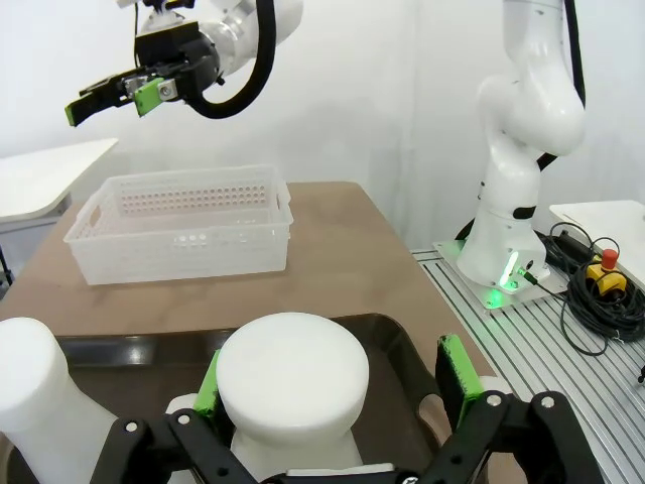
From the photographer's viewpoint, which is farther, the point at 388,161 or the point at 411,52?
the point at 388,161

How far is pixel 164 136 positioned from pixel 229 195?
668 mm

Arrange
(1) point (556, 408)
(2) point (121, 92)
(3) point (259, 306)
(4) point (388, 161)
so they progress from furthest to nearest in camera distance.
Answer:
(4) point (388, 161), (3) point (259, 306), (2) point (121, 92), (1) point (556, 408)

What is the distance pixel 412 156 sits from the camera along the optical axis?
1.345m

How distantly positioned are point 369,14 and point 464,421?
123.7 centimetres

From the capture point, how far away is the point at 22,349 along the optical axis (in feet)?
0.326

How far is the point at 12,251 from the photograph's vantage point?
765 mm

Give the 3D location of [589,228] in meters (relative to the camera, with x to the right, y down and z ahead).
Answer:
(0.824, -0.058, 0.917)

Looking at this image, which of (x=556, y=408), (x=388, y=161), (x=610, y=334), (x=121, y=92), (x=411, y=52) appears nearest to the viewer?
(x=556, y=408)

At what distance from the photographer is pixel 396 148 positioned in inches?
51.66

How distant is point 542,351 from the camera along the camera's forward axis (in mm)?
562

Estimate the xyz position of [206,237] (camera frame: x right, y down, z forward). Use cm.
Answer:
(-13.2, -1.1, 40.2)

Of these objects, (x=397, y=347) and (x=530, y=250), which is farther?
(x=530, y=250)

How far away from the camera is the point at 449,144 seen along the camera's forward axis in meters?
1.349

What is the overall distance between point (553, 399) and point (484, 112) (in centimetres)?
68.5

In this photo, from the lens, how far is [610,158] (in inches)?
58.53

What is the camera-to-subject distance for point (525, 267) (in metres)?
0.712

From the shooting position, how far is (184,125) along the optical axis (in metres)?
1.077

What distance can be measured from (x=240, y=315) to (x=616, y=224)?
49.25 inches

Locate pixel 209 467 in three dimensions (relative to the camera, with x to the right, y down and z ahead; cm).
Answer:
(-2.8, 5.4, 7.5)

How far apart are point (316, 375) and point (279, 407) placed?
0.016 m

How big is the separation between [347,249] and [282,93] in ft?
2.634
